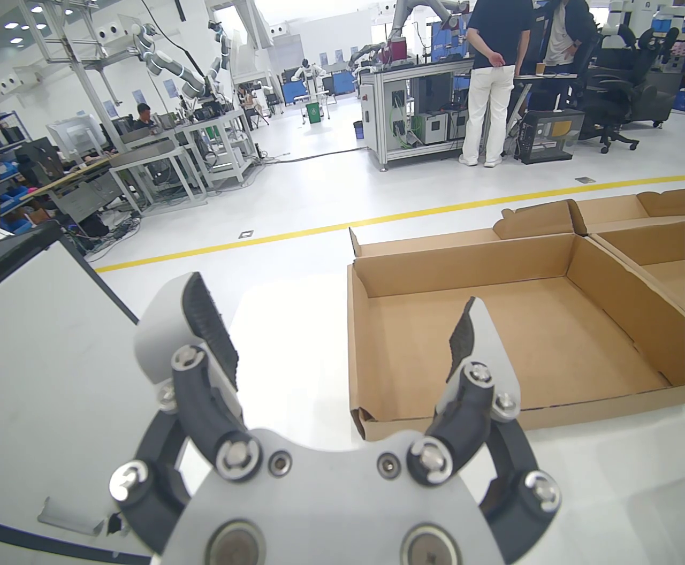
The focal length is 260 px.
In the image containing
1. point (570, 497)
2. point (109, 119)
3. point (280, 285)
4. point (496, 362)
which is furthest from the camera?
point (109, 119)

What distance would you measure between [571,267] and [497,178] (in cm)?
248.8

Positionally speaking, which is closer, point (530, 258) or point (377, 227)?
point (530, 258)

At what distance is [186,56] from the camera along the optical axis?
9.862ft

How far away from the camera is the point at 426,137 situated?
2.655m

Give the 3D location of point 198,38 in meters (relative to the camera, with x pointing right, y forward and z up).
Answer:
(-2.317, 4.047, 4.244)

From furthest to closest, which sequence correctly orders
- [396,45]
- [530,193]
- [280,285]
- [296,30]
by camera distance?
[296,30] → [396,45] → [530,193] → [280,285]

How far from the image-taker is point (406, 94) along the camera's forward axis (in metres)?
2.550

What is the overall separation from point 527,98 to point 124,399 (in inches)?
146.03

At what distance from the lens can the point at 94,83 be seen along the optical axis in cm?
317.4

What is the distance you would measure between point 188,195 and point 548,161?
4253 millimetres

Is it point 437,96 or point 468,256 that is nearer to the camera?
point 468,256

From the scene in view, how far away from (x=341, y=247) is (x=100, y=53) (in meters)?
3.913

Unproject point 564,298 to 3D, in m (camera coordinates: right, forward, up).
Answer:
(0.310, 0.328, -0.017)

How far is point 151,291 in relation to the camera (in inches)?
76.11

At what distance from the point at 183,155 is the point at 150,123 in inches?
42.57

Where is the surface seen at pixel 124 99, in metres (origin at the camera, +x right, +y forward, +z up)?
(-3.381, 3.825, 3.016)

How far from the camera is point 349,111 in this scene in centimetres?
524.8

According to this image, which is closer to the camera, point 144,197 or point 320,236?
point 320,236

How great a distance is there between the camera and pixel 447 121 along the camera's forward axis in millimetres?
2583

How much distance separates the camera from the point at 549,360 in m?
0.270

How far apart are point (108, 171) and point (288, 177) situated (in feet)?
7.775

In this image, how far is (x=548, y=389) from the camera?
0.812 ft
